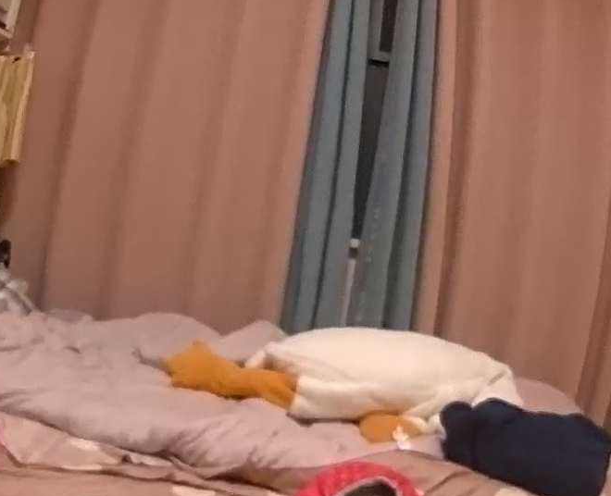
Report the depth value at the surface at (209, 416).
Options: 0.91 metres | 1.64 metres
0.91 metres
distance camera the surface at (211, 254)
Options: 0.77 metres | 1.72 metres | 1.15 metres
1.72 metres
how far past the surface at (202, 352) is the surface at (584, 144), depth-wise
Options: 0.89 metres | 0.42 metres
0.42 metres
What's the z-distance of the surface at (115, 200) from the camera?
Options: 1.75 metres | 3.08 metres
1.75 metres
Report the point-to-point distance between the surface at (584, 144) and the surface at (202, 352).
Options: 1.29 metres | 0.27 metres | 0.77 metres | 0.46 metres
1.29 metres
What's the camera's distance to the surface at (242, 199)?
Options: 1.72 metres | 3.63 metres | 0.81 metres
1.72 metres
